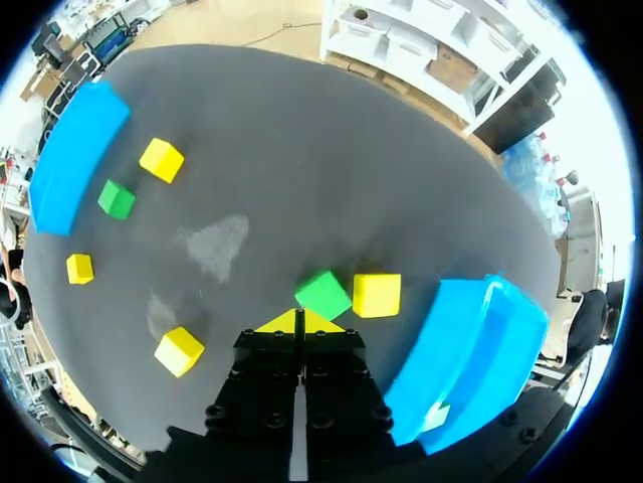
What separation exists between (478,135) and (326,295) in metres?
1.652

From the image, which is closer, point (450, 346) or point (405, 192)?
point (450, 346)

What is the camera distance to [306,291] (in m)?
0.137

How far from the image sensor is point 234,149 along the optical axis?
0.602ft

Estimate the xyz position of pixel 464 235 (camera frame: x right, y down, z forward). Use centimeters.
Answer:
(16.1, 0.1, 17.7)

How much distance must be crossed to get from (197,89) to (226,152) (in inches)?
4.92

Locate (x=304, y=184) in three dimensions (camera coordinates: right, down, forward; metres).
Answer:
(-0.003, -0.043, 0.179)

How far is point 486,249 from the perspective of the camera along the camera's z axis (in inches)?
6.92

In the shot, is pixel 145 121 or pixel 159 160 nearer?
pixel 159 160

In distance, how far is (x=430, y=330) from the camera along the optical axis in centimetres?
15.1

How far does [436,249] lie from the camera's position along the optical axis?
174 mm

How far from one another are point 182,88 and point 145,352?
0.329 m

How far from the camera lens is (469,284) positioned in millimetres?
128

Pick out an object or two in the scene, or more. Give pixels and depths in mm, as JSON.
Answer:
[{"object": "yellow cube", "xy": [377, 294], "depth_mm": 138}, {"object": "green cube", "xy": [322, 294], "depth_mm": 137}]

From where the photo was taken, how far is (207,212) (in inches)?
6.86

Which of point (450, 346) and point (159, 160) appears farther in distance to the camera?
point (159, 160)

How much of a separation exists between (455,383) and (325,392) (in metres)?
0.215

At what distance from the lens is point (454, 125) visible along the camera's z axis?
1025 millimetres
